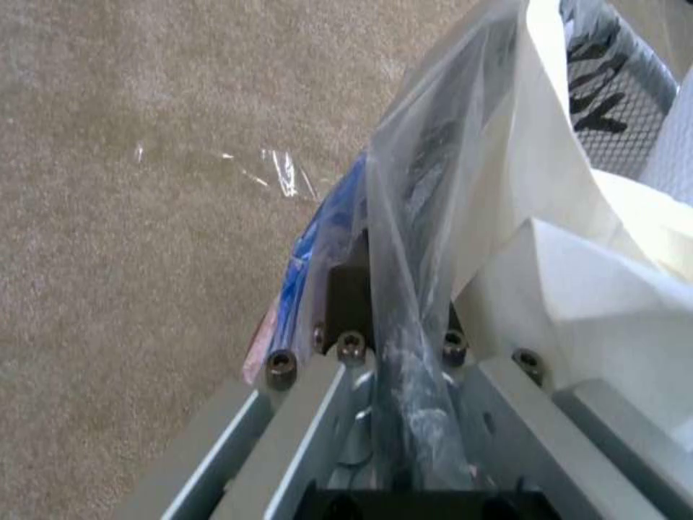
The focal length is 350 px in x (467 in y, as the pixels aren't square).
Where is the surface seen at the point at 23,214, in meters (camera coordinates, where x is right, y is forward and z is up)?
(-0.311, 0.336, 0.033)

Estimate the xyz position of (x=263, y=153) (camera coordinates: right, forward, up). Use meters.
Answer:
(-0.105, 0.451, 0.102)

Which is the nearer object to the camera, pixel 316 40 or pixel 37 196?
pixel 37 196

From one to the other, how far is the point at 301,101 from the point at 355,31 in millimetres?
151

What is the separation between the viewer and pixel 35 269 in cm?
33.0

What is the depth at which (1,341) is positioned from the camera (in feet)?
1.014

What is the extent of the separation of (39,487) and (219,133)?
1.027 ft

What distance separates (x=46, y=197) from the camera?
347 mm

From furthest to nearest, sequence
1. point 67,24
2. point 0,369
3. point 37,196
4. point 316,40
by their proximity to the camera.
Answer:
point 316,40
point 67,24
point 37,196
point 0,369

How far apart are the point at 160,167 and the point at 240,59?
15.8cm

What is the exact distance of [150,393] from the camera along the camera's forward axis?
34.5cm

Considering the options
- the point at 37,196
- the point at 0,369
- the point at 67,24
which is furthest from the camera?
the point at 67,24

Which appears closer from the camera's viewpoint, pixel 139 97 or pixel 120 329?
pixel 120 329

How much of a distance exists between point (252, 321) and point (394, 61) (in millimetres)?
396

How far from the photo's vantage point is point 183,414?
13.80 inches

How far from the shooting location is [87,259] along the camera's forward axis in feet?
1.146

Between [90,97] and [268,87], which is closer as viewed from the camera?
[90,97]

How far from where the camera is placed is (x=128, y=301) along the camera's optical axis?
0.355 meters

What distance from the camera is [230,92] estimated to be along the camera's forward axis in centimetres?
45.2

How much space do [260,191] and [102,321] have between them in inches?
7.71

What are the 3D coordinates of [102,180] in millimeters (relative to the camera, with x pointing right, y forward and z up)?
(-259, 371, 64)

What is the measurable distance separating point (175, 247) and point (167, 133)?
4.16 inches

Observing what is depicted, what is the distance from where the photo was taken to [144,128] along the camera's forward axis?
1.311ft
